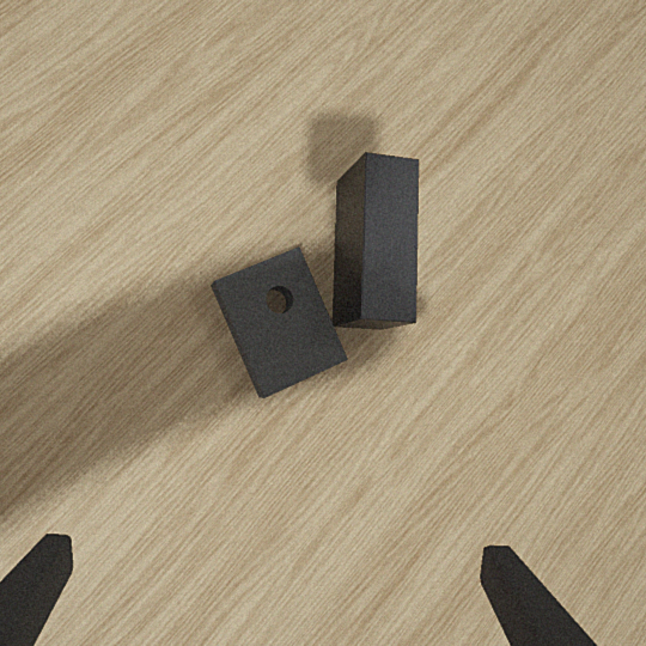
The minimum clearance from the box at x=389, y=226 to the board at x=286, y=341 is 0.5 centimetres.
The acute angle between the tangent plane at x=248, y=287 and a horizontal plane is 0°.
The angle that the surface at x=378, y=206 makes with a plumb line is 90°.
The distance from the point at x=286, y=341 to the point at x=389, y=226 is 9.0 centimetres.
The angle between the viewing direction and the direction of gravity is 18°.
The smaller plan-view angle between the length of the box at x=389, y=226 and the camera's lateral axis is 88°.
